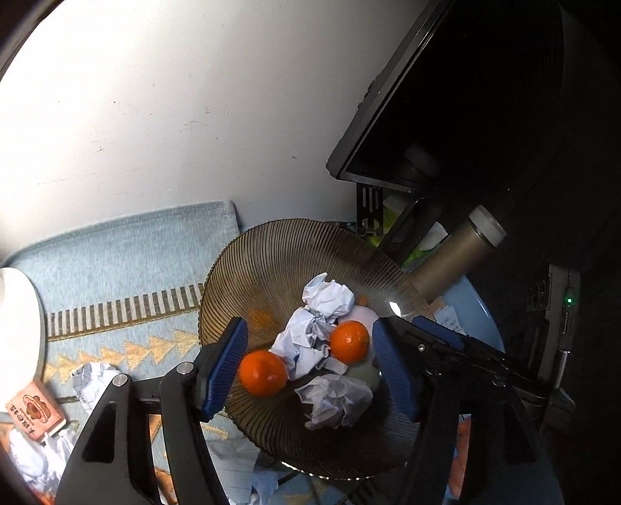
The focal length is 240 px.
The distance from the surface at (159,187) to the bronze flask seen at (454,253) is 41.4 cm.
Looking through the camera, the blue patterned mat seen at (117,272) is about 19.4 cm away.
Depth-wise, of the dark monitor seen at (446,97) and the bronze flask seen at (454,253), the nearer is the dark monitor.
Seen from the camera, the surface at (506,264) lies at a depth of 32.8 cm.
